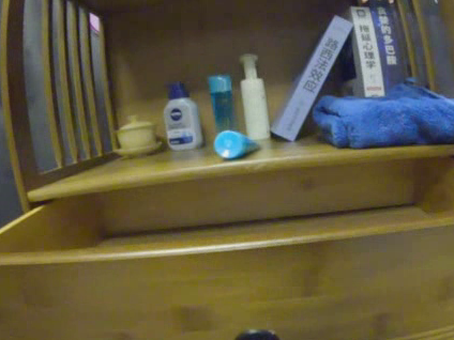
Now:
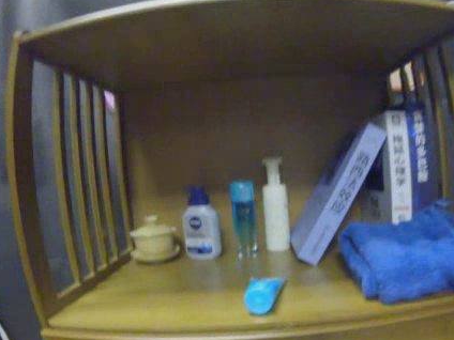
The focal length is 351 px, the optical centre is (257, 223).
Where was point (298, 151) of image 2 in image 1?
[274, 54]
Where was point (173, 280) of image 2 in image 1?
[148, 163]
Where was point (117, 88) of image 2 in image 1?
[101, 9]
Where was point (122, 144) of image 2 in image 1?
[107, 59]
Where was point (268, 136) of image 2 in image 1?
[244, 43]
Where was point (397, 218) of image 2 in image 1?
[370, 95]
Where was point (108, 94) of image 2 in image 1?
[93, 16]
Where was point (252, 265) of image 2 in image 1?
hidden
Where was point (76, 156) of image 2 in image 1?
[61, 58]
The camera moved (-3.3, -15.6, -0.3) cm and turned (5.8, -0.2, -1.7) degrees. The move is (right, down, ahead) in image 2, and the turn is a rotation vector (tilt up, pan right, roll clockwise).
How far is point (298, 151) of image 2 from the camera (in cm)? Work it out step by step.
Same point in image 1: (274, 54)
Lens distortion: too large to triangulate
Estimated depth ≈ 66.0 cm
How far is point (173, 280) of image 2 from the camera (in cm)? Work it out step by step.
Same point in image 1: (148, 163)
Lens distortion: too large to triangulate
Estimated depth ≈ 51.0 cm
